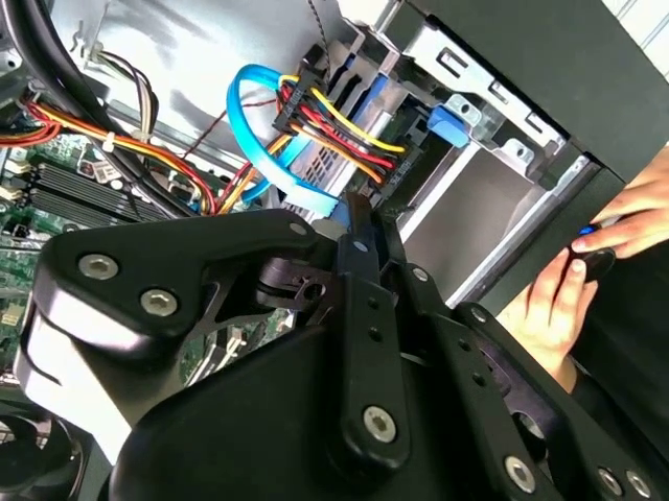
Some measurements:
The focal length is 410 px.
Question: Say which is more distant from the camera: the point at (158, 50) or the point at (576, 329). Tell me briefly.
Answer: The point at (576, 329) is more distant.

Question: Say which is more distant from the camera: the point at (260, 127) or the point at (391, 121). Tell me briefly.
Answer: The point at (260, 127) is more distant.

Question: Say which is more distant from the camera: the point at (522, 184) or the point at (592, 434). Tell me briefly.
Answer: The point at (522, 184) is more distant.

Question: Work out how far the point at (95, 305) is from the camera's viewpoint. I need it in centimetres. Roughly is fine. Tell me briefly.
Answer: Maybe 6 centimeters.

